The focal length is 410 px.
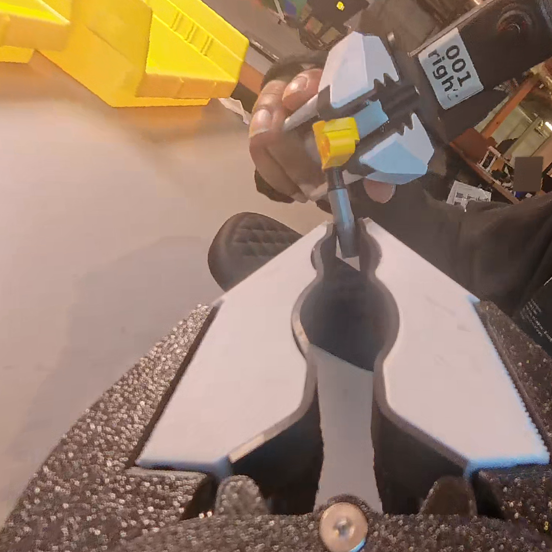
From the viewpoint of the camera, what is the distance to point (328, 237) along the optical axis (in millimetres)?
122

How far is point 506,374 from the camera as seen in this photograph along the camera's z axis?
71 mm

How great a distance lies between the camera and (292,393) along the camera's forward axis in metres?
0.076

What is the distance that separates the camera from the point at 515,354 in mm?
75

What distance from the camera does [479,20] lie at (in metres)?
0.212

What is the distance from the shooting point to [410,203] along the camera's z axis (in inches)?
16.03

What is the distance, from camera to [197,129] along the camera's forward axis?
19.87 inches

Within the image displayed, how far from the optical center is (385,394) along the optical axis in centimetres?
7.3
